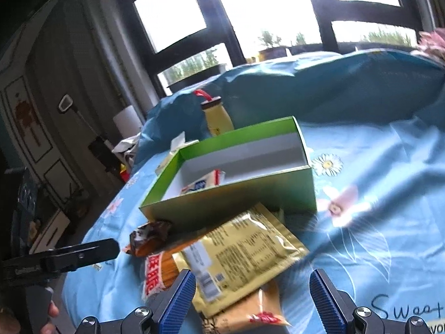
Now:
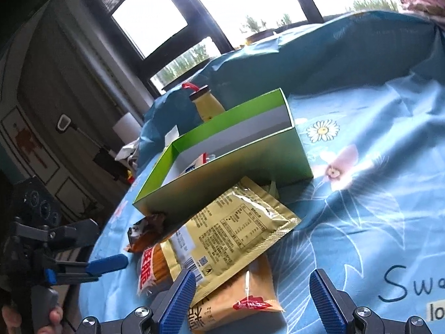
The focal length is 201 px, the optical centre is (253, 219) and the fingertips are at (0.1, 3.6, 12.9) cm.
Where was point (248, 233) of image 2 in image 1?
[262, 257]
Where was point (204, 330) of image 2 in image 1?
out of view
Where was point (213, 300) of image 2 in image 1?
[228, 313]
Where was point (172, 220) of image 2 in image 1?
[178, 230]
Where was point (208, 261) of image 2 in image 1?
[224, 278]
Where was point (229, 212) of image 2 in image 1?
[246, 236]
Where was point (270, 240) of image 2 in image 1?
[282, 266]
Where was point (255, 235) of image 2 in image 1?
[269, 259]
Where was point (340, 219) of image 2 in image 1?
[338, 252]
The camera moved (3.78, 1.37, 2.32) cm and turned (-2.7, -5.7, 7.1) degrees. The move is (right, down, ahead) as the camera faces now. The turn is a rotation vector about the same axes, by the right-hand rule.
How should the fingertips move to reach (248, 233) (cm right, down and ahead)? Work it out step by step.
Match in image 1: (262, 257)
Lens distortion: small
Without the rotation = (262, 257) rotated by (2.7, 5.7, -7.1) degrees = (286, 245)
Parallax in x = 286 - 248 = 38 px
Pixels from centre = 286 - 253 = 33 px
Depth = (focal length × move right - pixels from centre × move ahead) / parallax = (201 × 3.78 - 33 × 2.32) / 38 = (759.78 - 76.56) / 38 = 683.22 / 38 = 18.0 cm
Right of the camera = (x - centre x) × depth / focal length = (248 - 253) × 18.0 / 201 = -0.4 cm
Down from the camera = (y - centre y) × depth / focal length = (233 - 219) × 18.0 / 201 = 1.3 cm
Offset = (right, down, depth) - fingertips = (-0.4, 1.3, 18.0) - (0.1, 3.6, 12.9) = (-0.5, -2.3, 5.1) cm
If I closed now, would that point be between the fingertips? no
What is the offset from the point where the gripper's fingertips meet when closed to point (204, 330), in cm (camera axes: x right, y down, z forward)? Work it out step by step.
Match in image 1: out of view, so can't triangulate
Depth ≈ 14.7 cm
Right of the camera ≈ -4.1 cm
Down from the camera ≈ 9.3 cm
Offset = (right, down, depth) - fingertips = (-4.1, 9.3, 14.7) - (0.1, 3.6, 12.9) = (-4.2, 5.7, 1.8) cm
If I closed now, would that point be between the fingertips? no
